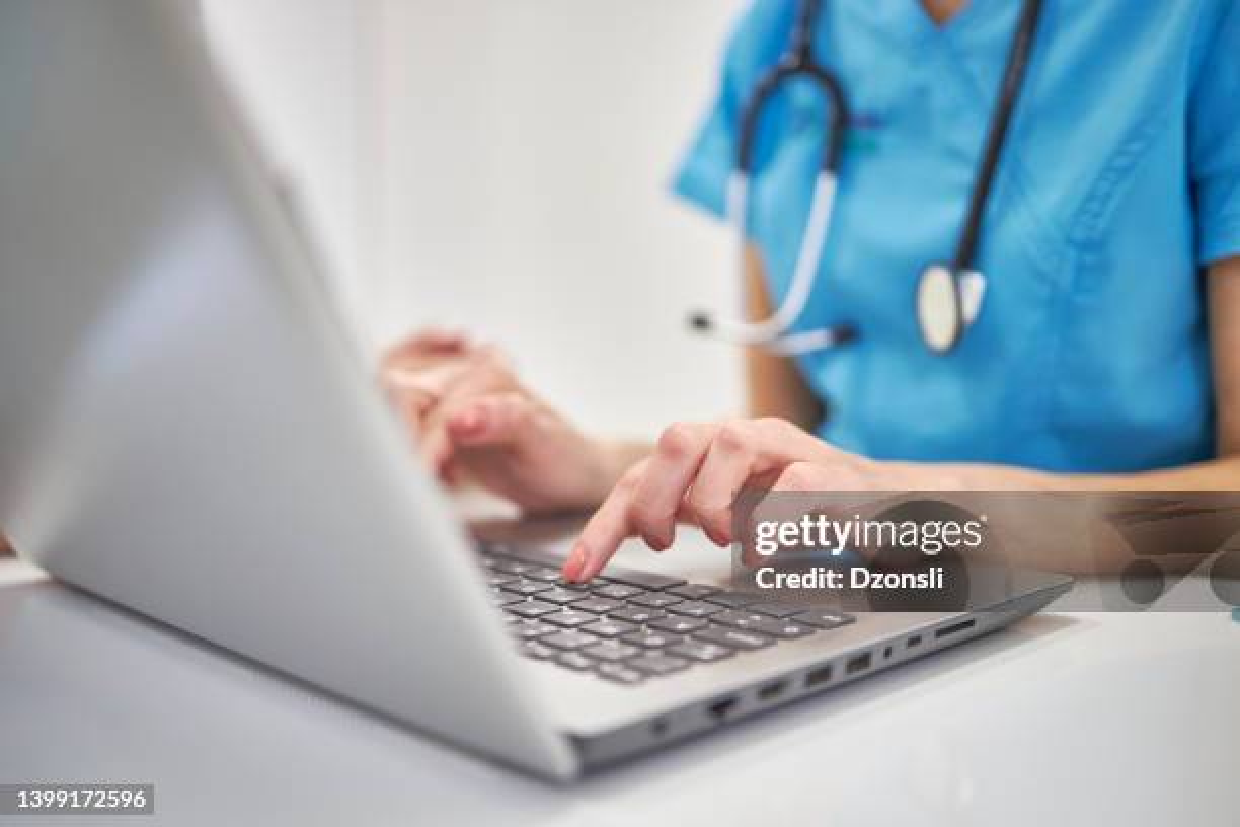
Please determine how far apart the laptop keyboard at (637, 619) and the surface at (349, 455) are.

266 millimeters.

How much further from the lens than the surface at (92, 37) is the laptop keyboard at (637, 619)?

193 millimeters.

How far off is the surface at (1101, 562) from the surface at (460, 570)?

579 millimeters.

From this vantage point, how far off is the surface at (460, 570)?

634 millimeters.

How far off is the surface at (349, 455) from whoever took this picture?

631 millimeters.

Quick one: depth of the surface at (1101, 562)?

1044 millimeters.

